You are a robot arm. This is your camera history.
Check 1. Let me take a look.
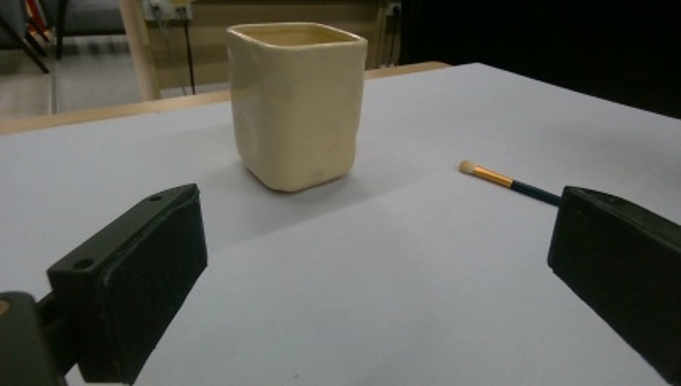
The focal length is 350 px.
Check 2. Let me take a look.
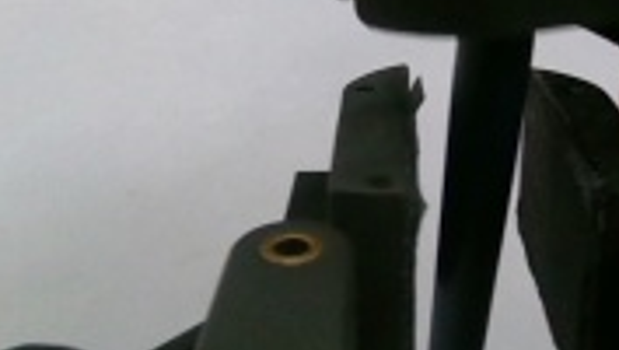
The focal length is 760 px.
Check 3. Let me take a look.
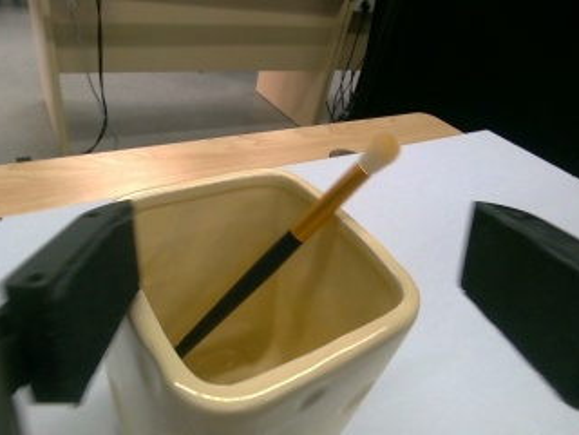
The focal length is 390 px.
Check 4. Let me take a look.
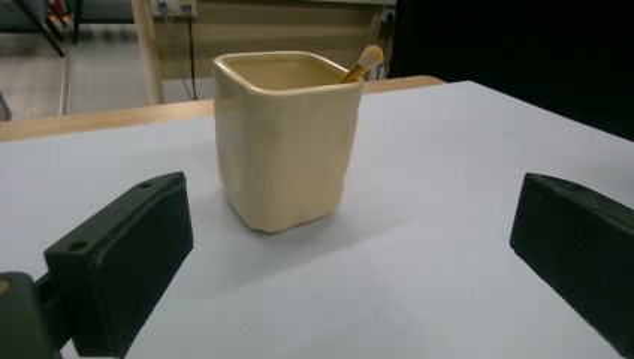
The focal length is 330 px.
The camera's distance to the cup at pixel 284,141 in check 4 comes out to 7.6 inches.
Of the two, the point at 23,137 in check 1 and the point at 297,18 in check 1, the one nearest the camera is the point at 23,137 in check 1.
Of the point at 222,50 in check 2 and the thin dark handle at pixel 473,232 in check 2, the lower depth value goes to the thin dark handle at pixel 473,232 in check 2.
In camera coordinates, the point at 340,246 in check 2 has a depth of 3.3 inches.
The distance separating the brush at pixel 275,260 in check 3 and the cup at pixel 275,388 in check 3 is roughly 2.1 inches.
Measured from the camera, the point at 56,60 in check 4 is 101.1 inches away.
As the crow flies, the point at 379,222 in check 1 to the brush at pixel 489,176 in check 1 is 4.9 inches.
